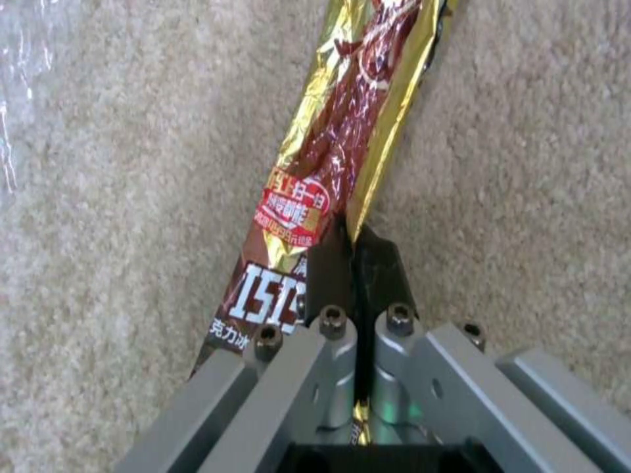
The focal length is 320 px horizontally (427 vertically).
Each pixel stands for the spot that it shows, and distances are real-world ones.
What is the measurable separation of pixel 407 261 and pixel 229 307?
6.3 cm

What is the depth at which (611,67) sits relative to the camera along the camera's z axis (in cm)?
10.4

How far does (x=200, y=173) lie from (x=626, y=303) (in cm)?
14.7

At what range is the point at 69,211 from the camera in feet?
0.430

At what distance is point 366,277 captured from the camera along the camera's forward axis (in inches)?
4.06

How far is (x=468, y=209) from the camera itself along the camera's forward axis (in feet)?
0.360

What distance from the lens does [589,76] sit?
105 millimetres

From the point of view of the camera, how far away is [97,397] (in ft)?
0.412

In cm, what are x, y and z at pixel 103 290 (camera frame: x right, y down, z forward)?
(-8.6, 1.6, 12.7)

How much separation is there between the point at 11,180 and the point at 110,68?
0.057 meters

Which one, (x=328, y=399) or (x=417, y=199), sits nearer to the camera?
(x=328, y=399)

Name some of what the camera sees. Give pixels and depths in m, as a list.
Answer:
- glossy gold-brown wrapper [342,131]: 0.117 m

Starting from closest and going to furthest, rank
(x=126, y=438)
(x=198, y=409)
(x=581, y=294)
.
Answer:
(x=198, y=409), (x=581, y=294), (x=126, y=438)

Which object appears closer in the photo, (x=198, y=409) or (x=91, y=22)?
(x=198, y=409)

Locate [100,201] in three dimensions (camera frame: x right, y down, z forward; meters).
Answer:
(-0.088, -0.011, 0.129)

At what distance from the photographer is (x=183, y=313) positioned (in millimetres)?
121

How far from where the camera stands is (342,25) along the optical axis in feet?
0.386

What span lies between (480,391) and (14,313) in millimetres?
175
